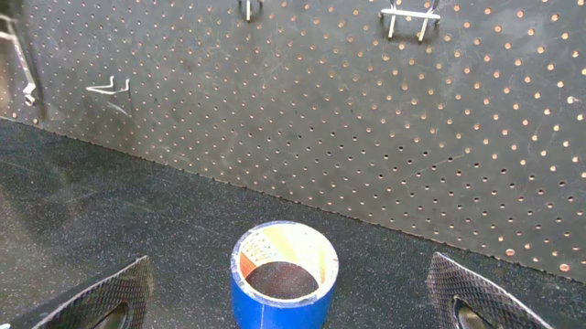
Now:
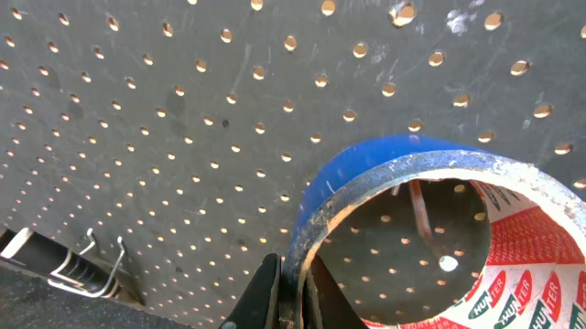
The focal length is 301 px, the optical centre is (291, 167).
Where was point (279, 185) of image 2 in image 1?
[217, 26]
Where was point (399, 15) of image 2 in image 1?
out of view
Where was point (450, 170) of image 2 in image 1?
moved
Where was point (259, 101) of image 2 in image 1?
out of view
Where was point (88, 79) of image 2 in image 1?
out of view
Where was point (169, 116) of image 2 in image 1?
out of view
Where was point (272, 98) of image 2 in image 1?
out of view
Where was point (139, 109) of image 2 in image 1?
out of view
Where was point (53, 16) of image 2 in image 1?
out of view
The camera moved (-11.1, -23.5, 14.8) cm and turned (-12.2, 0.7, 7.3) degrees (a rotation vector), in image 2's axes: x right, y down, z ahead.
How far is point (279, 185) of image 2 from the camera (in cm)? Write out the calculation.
In image 1: (217, 26)
Lens distortion: small
Corrected for the turn = (217, 26) rotated by (12.2, -0.7, -7.3) degrees = (179, -50)
Disparity in y = -50 - 185 = -235 px
Pixels from centre = -50 - 167 = -217 px
Depth = (focal length × move down - pixels from centre × move ahead) / disparity = (301 × (-23.5) - (-217) × 14.8) / (-235) = (-7073.5 - (-3211.6)) / (-235) = -3861.9 / (-235) = 16.4 cm
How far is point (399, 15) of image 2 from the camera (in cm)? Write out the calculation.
In image 1: out of view, so can't triangulate
Depth ≈ 10.5 cm
